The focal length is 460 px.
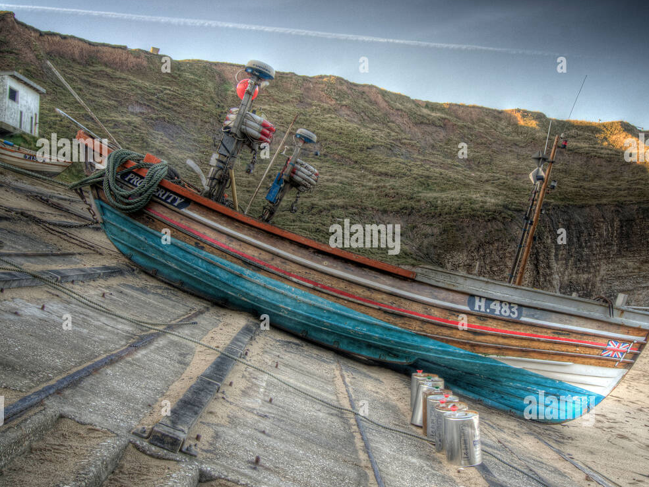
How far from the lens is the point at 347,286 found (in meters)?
7.47

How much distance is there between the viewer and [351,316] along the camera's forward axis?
745cm

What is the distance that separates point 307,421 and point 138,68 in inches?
1598

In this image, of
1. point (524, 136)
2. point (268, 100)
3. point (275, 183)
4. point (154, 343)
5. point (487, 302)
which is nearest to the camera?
point (154, 343)

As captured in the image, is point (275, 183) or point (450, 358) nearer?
point (450, 358)

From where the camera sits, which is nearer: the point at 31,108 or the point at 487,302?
the point at 487,302

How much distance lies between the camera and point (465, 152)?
4331 cm

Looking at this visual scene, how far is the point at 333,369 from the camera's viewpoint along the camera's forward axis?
22.0 feet

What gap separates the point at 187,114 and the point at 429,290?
3145cm

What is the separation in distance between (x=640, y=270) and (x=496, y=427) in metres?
25.4

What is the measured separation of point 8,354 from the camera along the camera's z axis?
322cm

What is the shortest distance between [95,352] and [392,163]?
32.4 m

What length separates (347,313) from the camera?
7448mm

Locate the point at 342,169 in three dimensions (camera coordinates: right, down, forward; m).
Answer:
(1.35, -5.23, 32.71)

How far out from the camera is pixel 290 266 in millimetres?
7632

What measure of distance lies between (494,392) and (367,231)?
18.3 metres

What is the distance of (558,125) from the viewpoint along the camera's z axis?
56424mm

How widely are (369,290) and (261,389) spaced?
3.27m

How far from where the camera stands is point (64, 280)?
18.3 ft

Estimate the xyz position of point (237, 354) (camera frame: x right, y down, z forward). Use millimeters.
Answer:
(-989, 1285, 5314)

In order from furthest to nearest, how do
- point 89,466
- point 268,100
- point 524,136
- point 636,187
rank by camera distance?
point 524,136 > point 268,100 > point 636,187 > point 89,466

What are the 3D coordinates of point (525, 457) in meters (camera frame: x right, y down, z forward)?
(2.46, 2.62, 5.27)

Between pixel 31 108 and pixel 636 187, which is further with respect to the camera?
pixel 636 187
